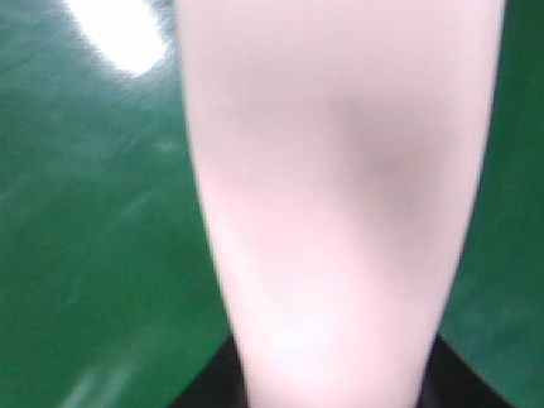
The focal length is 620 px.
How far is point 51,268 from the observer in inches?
7.62

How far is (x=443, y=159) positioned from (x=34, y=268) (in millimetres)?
145

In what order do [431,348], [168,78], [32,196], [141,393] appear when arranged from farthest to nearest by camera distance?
[141,393]
[32,196]
[168,78]
[431,348]

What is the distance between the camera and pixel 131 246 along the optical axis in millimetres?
185

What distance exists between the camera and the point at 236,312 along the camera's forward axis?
3.58 inches

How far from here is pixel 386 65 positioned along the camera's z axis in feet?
0.252

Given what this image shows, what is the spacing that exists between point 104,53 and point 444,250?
0.102m

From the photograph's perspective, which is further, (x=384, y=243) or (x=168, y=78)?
(x=168, y=78)

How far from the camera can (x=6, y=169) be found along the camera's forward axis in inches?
6.89

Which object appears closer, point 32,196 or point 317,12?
point 317,12

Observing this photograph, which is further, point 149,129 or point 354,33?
point 149,129

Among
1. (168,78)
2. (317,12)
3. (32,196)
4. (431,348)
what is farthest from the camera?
(32,196)

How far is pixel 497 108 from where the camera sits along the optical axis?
171 mm

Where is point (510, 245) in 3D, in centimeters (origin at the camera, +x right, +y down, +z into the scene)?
(7.3, 1.3, 18.6)

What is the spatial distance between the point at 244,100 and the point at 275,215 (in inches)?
0.63

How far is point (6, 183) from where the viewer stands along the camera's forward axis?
0.177m

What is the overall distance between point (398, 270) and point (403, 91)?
0.98 inches

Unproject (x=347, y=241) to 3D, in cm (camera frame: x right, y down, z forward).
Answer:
(1.0, 0.5, 8.4)

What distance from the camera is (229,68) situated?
0.265ft

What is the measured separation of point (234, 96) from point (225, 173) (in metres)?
0.011

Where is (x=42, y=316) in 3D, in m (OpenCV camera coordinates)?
(-0.070, 0.035, 0.201)

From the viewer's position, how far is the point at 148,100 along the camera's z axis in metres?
0.159
